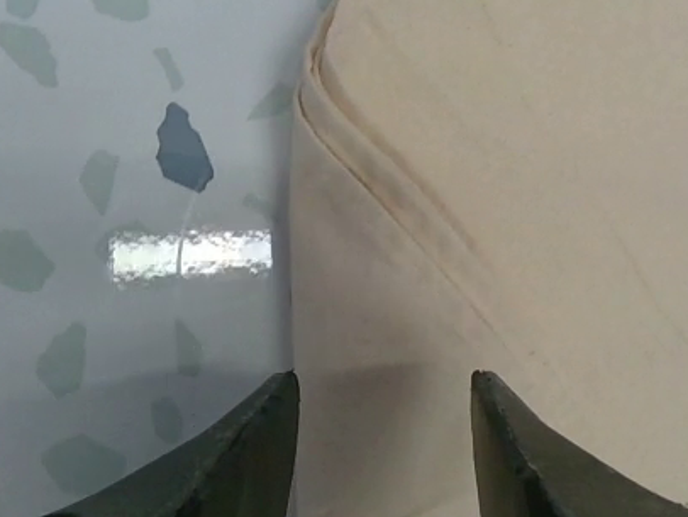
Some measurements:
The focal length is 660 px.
Measured against the claw, the cloth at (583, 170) lies right.
Looking down the gripper's axis, the fingertips are behind the cloth by 9.6 cm.
